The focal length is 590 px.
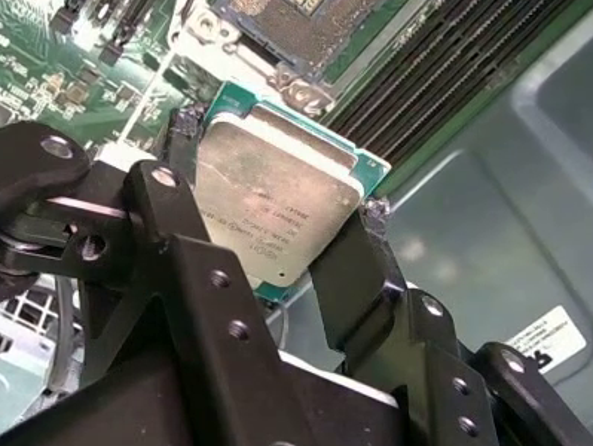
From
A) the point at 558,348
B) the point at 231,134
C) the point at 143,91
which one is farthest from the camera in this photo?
the point at 143,91

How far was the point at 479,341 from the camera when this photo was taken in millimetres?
199

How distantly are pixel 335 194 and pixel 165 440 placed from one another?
0.310ft

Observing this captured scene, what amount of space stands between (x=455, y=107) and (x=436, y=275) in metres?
0.071

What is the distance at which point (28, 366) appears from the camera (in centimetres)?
20.9

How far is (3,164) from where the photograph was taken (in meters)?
0.090

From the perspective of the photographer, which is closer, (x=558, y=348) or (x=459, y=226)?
(x=558, y=348)

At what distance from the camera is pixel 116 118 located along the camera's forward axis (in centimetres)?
24.2

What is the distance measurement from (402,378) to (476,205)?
14.2 centimetres

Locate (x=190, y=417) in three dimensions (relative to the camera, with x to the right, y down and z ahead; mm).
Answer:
(-13, 23, 70)

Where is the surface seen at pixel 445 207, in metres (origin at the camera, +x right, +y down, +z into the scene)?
(0.060, -0.006, 0.247)

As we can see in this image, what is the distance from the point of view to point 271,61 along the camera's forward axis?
230 millimetres

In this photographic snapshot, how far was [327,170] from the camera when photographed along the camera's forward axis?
5.79 inches

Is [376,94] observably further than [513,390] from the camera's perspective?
Yes

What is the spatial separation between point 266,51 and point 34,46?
0.091m

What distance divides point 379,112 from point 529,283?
9.2cm

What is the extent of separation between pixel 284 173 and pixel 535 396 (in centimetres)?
7.2

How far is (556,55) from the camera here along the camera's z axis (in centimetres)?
24.2

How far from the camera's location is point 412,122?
252 mm

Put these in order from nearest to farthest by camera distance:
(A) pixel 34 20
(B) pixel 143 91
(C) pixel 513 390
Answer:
(C) pixel 513 390 → (A) pixel 34 20 → (B) pixel 143 91

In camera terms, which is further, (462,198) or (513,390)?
(462,198)

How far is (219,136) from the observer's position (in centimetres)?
14.1

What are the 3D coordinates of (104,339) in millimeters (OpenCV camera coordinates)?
(-35, 21, 105)
